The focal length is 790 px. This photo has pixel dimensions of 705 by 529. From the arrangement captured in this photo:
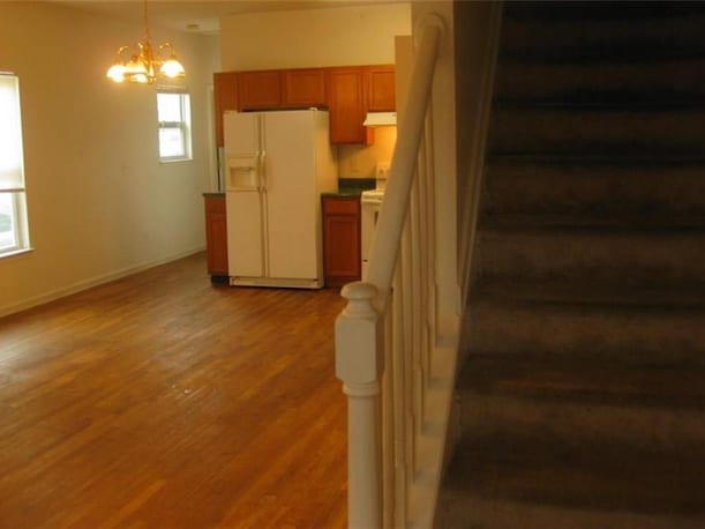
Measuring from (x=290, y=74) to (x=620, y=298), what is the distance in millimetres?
5692

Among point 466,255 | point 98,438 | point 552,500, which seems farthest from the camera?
point 98,438

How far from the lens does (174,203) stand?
360 inches

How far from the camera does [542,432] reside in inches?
85.5

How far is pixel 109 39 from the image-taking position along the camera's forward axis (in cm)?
786

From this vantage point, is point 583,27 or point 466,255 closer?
point 466,255

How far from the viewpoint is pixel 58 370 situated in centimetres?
495

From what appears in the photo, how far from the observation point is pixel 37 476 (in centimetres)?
341

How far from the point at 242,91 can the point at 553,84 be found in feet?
16.3

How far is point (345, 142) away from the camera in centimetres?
740

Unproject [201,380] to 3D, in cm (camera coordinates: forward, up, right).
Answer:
(467, -68, -89)

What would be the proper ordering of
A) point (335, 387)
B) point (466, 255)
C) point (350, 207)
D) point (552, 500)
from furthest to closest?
point (350, 207) → point (335, 387) → point (466, 255) → point (552, 500)

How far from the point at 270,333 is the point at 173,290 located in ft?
6.54

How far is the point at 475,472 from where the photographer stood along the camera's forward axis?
6.81 ft

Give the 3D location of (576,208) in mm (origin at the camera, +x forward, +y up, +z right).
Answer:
(2765, 196, 783)

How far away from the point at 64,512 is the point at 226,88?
17.6ft

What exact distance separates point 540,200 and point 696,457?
3.41ft

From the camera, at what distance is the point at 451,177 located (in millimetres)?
2356

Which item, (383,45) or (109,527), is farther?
(383,45)

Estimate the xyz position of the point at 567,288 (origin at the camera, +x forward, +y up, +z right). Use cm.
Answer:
(247, -7, 67)

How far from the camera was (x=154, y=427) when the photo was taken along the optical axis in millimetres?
3928

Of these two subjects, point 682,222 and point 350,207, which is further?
point 350,207

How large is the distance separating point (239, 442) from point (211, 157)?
6564 mm
